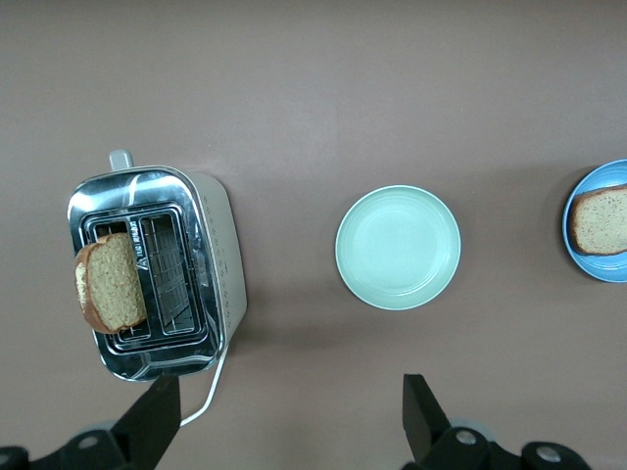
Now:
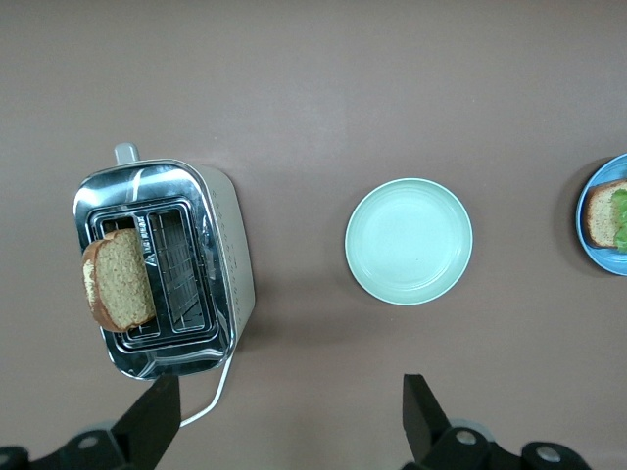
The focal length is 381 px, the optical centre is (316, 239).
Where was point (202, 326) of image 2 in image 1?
[192, 329]
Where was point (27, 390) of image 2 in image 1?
[21, 392]
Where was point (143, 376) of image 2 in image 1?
[136, 378]
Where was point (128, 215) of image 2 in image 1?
[121, 220]
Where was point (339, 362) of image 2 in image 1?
[330, 366]
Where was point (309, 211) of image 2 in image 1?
[300, 216]
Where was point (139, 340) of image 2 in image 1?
[130, 342]
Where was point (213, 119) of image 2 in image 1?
[207, 127]
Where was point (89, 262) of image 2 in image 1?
[81, 265]
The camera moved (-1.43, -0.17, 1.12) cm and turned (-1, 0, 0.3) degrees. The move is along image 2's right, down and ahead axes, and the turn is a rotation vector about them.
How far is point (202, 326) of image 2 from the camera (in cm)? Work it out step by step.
In image 1: (192, 329)
Lens distortion: small
With the camera's turn undone = (192, 329) rotated by (1, 0, -0.3) degrees = (193, 323)
Shift in x = 193 − 202 = -9 px, too small to triangulate
Depth by eye ≈ 43.3 cm
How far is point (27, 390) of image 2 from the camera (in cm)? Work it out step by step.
In image 1: (21, 392)
Lens distortion: small
With the camera's turn undone = (21, 392) rotated by (1, 0, -0.3) degrees = (24, 386)
Shift in y = 386 − 390 = -4 px, too small to triangulate
Depth by eye ≈ 63.0 cm
